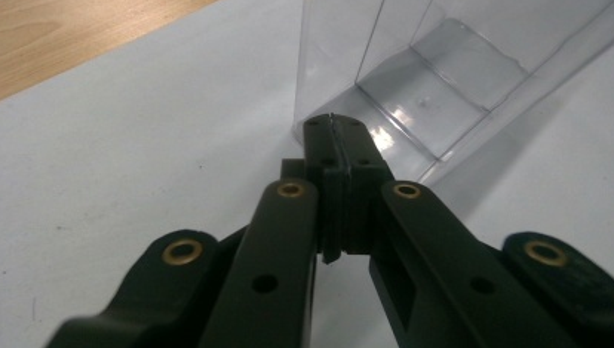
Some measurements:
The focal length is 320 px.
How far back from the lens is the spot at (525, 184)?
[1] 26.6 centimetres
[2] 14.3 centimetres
[2] 14.3 centimetres
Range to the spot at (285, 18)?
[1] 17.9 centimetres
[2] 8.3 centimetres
[1] 17.9 centimetres
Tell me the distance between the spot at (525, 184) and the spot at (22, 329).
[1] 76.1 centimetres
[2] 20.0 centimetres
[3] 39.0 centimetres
[2] 20.0 centimetres
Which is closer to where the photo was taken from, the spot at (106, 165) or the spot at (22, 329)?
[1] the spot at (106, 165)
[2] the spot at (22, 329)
[2] the spot at (22, 329)
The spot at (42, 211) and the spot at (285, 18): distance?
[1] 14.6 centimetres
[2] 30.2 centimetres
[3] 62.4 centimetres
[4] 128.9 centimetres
[1] 14.6 centimetres
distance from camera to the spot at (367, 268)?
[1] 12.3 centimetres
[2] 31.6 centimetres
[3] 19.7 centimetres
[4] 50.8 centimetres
[1] 12.3 centimetres
